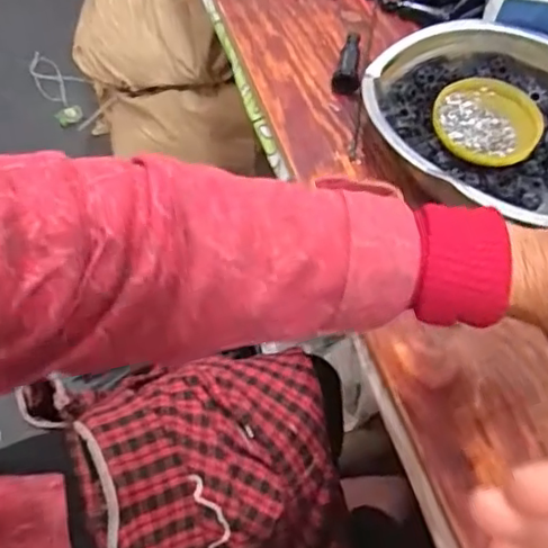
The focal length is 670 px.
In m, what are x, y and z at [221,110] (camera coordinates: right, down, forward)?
(-0.085, -0.261, 1.039)

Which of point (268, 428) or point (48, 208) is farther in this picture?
point (268, 428)

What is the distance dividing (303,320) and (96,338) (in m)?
0.103

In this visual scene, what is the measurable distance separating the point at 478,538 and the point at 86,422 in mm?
338

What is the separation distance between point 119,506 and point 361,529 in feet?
1.688

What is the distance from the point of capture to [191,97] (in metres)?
1.062

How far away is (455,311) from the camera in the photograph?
35.2 cm

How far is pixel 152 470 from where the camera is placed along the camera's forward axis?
23.02 inches

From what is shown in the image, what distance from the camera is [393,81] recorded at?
54.1 centimetres

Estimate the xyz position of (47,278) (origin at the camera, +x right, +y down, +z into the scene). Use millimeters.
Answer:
(-93, 0, 284)

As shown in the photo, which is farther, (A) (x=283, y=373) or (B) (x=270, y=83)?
(A) (x=283, y=373)

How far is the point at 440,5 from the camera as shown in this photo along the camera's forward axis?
2.012 feet

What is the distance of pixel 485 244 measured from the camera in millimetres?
338

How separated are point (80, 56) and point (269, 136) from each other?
755 millimetres

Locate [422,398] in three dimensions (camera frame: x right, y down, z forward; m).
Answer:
(0.097, 0.078, 0.459)

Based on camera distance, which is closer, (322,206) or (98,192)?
(98,192)

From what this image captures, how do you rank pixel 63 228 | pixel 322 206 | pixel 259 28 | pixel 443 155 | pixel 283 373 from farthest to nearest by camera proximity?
1. pixel 283 373
2. pixel 259 28
3. pixel 443 155
4. pixel 322 206
5. pixel 63 228

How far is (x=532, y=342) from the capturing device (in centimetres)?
49.4

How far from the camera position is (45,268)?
280 millimetres

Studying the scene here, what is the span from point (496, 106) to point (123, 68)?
2.320ft

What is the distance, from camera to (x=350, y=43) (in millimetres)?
592

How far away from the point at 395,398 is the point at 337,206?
0.168 metres

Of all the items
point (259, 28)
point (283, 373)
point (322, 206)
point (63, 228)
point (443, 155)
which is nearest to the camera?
point (63, 228)
